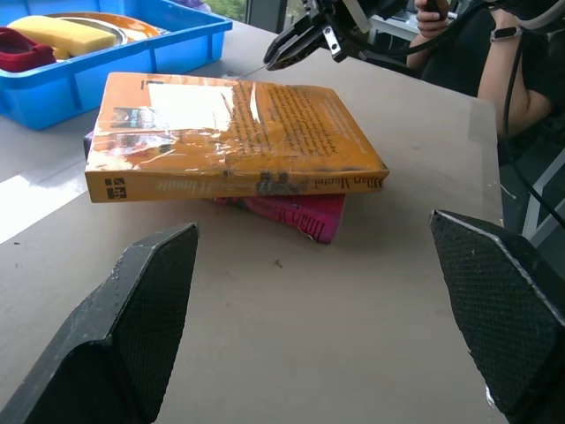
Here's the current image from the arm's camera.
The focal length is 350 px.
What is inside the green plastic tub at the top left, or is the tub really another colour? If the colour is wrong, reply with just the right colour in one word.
Blue
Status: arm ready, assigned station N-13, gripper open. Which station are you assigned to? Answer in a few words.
Station N-13
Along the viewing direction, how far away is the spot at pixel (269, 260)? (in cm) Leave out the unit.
22.0
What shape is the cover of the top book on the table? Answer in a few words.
A flat rectangle
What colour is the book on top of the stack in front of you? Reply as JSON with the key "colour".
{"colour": "orange"}
